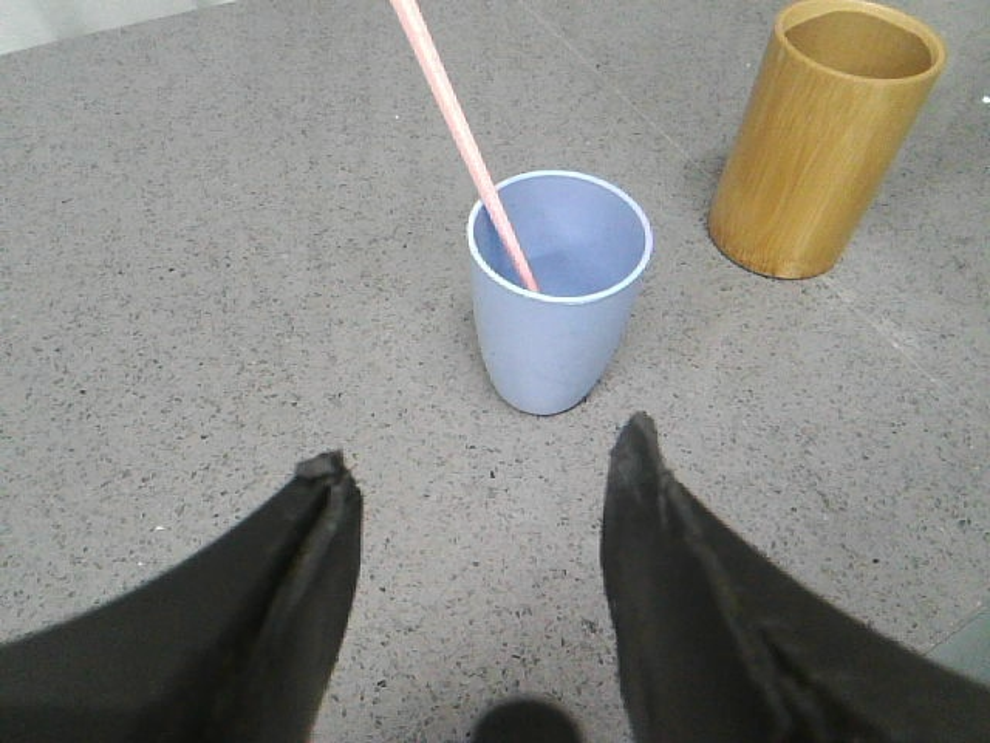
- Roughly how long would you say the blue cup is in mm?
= 116
